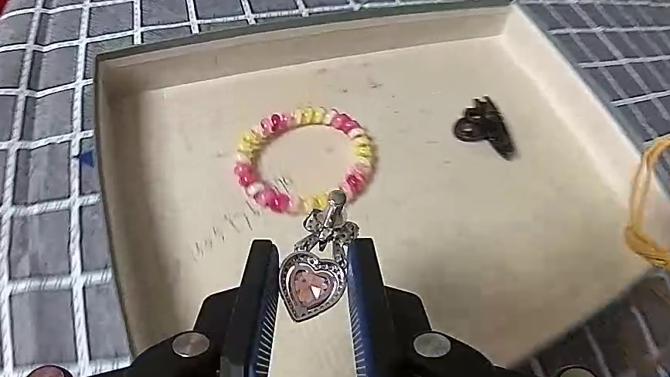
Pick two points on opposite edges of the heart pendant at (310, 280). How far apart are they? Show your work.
True size ≈ 2.0 cm
Edges: (301, 251), (322, 313)
Size in the image = √((322 - 301)² + (313 - 251)²) = 65 px
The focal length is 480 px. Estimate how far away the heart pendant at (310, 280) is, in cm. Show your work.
Distance = focal length × true size / size in the image = 480 × 2.0 / 65 = 14.8 cm
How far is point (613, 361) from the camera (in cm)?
19.0
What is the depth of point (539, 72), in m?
0.315
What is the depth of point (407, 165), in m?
0.252
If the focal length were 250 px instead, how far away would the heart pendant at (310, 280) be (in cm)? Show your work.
Distance = focal length × true size / size in the image = 250 × 2.0 / 65 = 7.7 cm
